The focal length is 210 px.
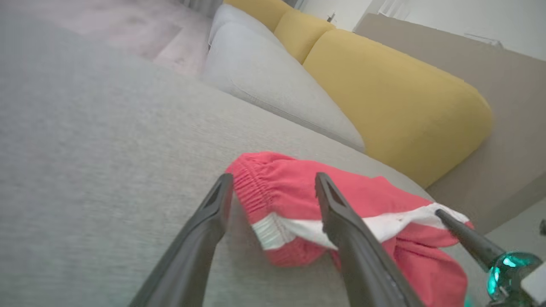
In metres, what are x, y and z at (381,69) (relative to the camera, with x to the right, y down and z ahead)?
(0.456, -0.397, 0.865)

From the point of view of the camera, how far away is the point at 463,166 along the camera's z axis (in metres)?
0.775

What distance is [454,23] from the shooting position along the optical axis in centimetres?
120.0

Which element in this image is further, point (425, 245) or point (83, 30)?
point (83, 30)

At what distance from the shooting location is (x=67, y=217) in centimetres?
10.5

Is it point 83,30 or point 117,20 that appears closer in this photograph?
point 83,30

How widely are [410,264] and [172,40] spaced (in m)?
1.840

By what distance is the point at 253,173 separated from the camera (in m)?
0.140

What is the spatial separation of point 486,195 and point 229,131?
36.41 inches

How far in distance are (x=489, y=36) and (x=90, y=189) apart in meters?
1.660

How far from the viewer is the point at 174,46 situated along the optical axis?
1.416 m

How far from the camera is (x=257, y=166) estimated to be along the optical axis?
143 mm

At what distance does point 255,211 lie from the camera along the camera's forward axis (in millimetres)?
132

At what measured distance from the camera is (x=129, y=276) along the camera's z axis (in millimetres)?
103

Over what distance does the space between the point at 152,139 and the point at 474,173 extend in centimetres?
101.6

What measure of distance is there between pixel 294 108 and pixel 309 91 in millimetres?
204

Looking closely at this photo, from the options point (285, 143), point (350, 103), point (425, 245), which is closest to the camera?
point (425, 245)

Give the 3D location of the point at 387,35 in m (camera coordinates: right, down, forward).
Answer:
(0.732, -0.823, 1.302)

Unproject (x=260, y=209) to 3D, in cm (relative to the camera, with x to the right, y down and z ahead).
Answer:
(-0.8, 2.9, 13.2)

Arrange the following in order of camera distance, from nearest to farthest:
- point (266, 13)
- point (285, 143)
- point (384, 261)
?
point (384, 261) < point (285, 143) < point (266, 13)

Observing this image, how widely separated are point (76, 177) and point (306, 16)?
2.156 m

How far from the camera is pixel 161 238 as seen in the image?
0.122m

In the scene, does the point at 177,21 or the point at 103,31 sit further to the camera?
the point at 177,21
